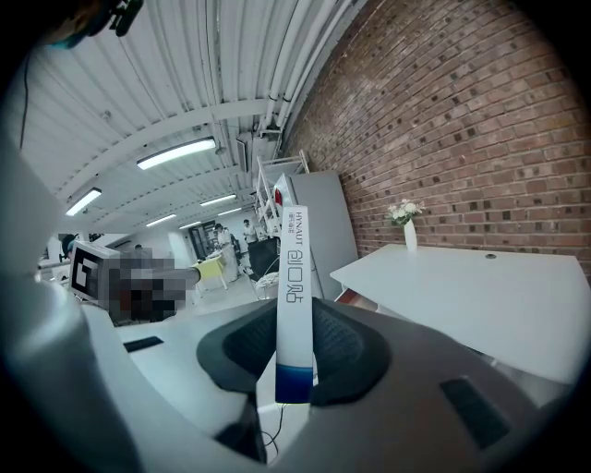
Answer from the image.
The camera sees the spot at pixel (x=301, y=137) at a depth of 1.8 m.
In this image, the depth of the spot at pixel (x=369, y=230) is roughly 1.2 m.
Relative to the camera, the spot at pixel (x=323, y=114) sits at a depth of 1.2 m.
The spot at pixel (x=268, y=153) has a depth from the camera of 2.6 m.
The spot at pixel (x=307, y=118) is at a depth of 1.5 m.
